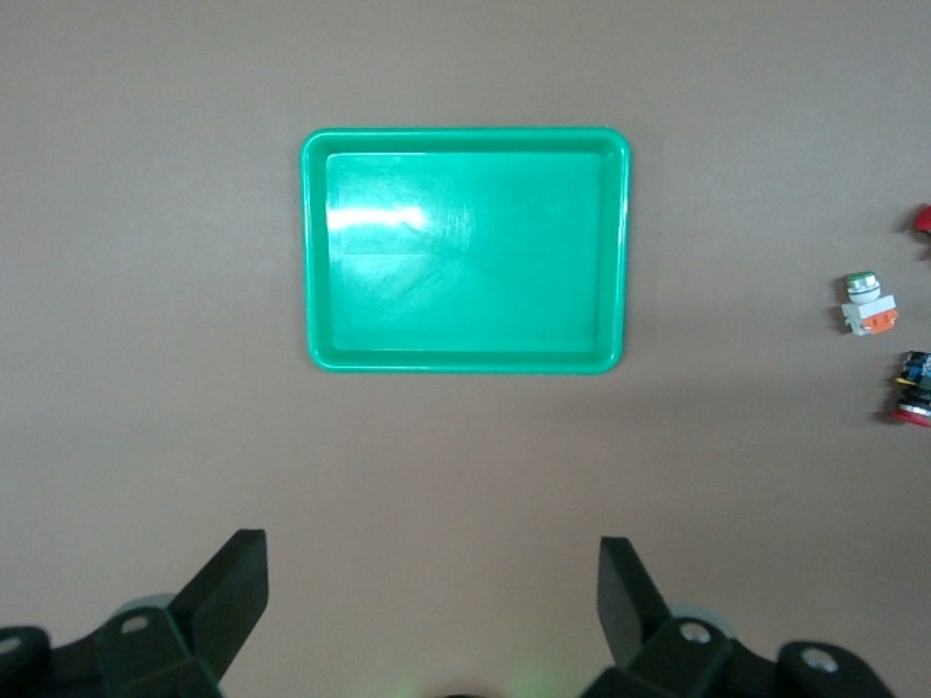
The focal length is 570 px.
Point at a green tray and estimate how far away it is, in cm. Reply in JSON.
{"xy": [466, 247], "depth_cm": 60.9}
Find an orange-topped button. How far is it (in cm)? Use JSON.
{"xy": [870, 307], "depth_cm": 58.5}
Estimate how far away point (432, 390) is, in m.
0.64
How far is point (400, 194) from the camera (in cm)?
60.1
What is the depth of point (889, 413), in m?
0.63
